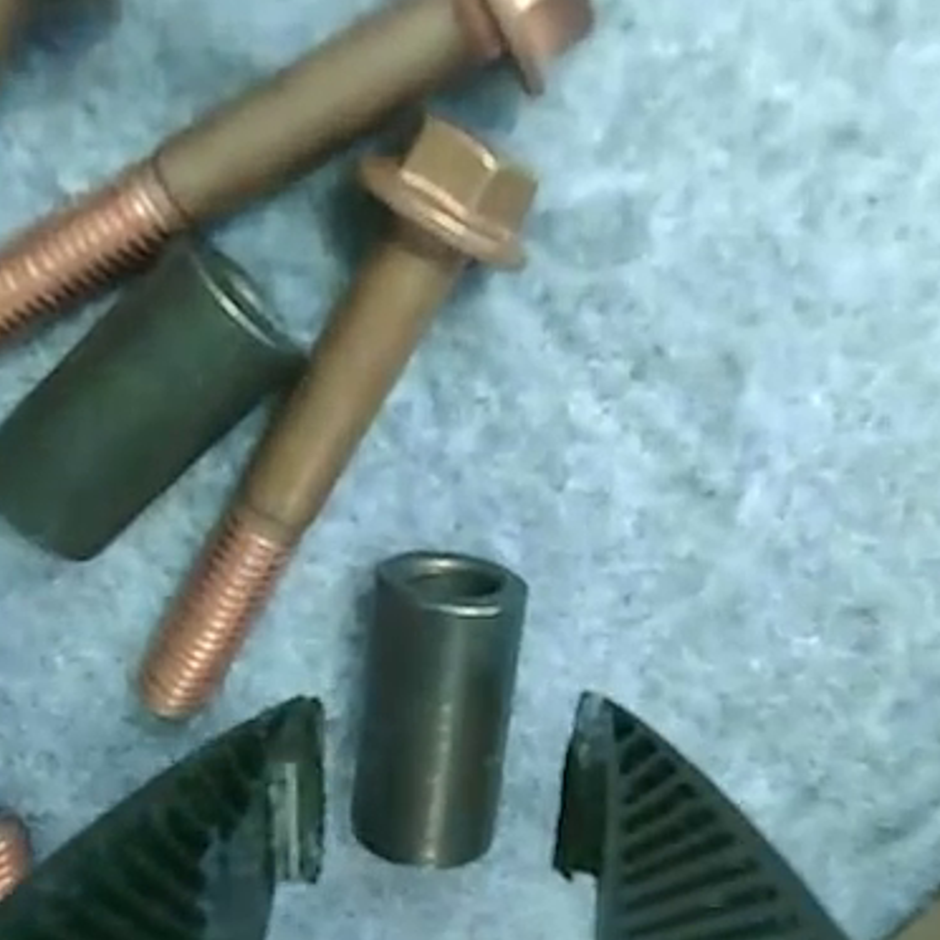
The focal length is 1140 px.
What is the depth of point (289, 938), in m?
0.15
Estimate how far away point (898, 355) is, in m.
0.13
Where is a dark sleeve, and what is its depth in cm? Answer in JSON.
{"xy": [433, 706], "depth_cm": 12.9}
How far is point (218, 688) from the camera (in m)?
0.14
